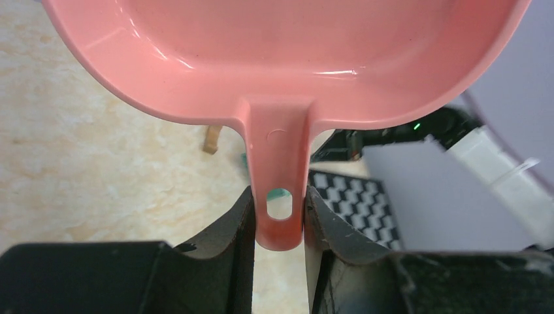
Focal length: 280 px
Operator: what is distance of the surface at x=208, y=140 to the camera
Robot: roughly 61.2 centimetres
Operator: Give me the depth of the surface at x=321, y=190.
Robot: roughly 73.2 centimetres
Operator: Find the real distance, not the image one, between the surface at x=423, y=106 and the surface at x=49, y=22.
Robot: roughly 70.8 centimetres
Operator: is the surface at x=423, y=106 more distant from the lens than the surface at x=49, y=22
Answer yes or no.
Robot: no
